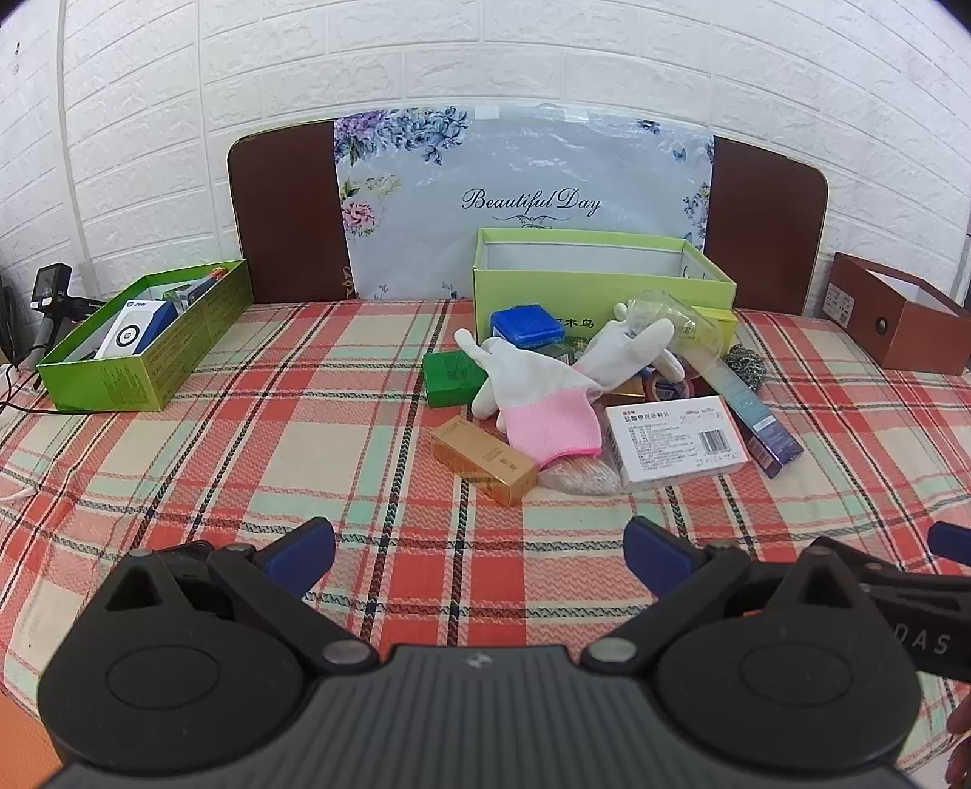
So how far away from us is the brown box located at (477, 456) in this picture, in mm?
328

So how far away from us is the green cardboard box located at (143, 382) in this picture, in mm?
379

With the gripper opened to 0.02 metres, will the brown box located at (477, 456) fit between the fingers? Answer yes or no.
No.

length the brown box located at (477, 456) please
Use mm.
85

